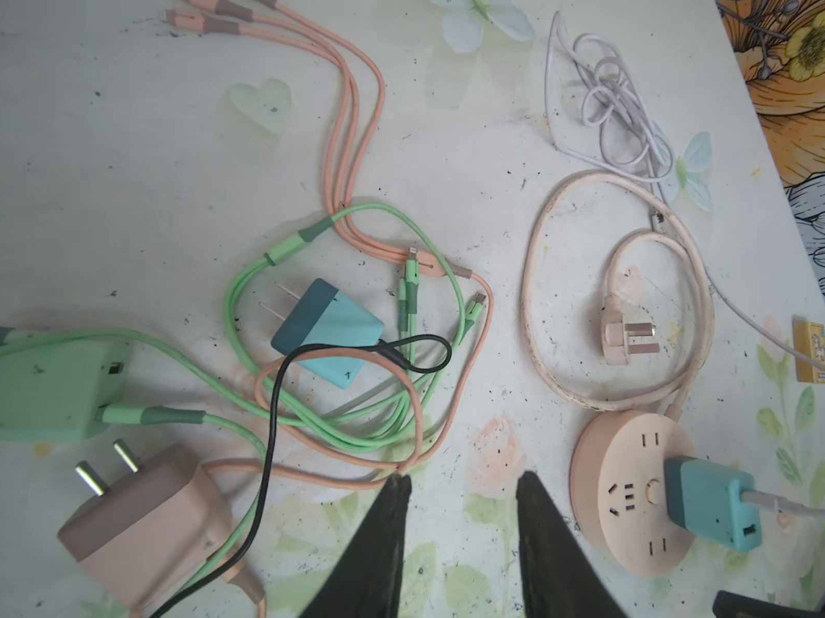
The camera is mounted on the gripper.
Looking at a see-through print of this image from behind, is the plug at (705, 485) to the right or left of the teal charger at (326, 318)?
left
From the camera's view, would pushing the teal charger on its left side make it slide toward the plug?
yes
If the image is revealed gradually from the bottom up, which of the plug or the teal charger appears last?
the teal charger
